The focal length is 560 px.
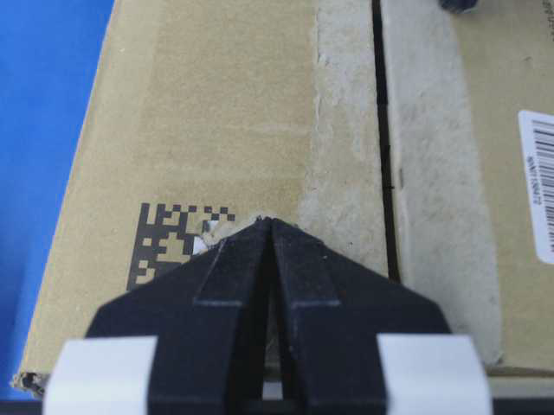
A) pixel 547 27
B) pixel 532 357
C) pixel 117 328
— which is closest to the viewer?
pixel 117 328

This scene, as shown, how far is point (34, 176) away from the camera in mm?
314

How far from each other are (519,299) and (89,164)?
14.2 centimetres

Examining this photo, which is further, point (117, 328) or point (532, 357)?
point (532, 357)

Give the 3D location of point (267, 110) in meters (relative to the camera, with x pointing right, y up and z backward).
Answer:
(-0.002, 0.037, -0.200)

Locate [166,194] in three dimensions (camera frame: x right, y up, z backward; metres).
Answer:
(-0.035, 0.007, -0.183)

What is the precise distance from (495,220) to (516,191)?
14mm

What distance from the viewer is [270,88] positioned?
20.5cm

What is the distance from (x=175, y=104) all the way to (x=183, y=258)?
0.200ft

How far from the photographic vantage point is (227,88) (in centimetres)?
20.5

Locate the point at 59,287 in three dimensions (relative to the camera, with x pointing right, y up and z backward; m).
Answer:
(-0.064, -0.022, -0.168)

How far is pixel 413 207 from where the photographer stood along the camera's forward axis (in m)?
0.177

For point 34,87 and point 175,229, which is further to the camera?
point 34,87

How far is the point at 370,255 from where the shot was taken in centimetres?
17.2

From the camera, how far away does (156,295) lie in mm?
102

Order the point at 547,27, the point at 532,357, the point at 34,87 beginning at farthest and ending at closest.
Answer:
the point at 34,87 > the point at 547,27 > the point at 532,357

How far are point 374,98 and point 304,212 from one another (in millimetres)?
53

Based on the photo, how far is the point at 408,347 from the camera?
3.21 inches

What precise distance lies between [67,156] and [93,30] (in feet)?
0.315

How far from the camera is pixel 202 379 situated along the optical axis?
0.078 m

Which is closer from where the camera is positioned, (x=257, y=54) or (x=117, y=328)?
(x=117, y=328)

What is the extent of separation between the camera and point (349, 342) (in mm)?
84
